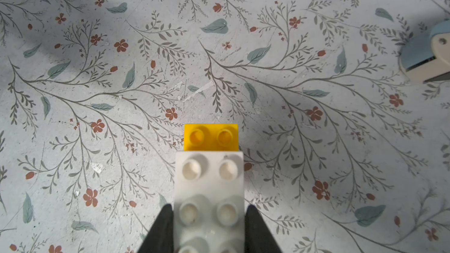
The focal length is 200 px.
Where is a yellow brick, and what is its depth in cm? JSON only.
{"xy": [205, 137], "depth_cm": 10.4}
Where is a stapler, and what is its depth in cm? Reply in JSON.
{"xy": [433, 50], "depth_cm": 19.4}
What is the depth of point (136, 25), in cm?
26.0
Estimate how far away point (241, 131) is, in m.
0.230
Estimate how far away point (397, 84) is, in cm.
23.0
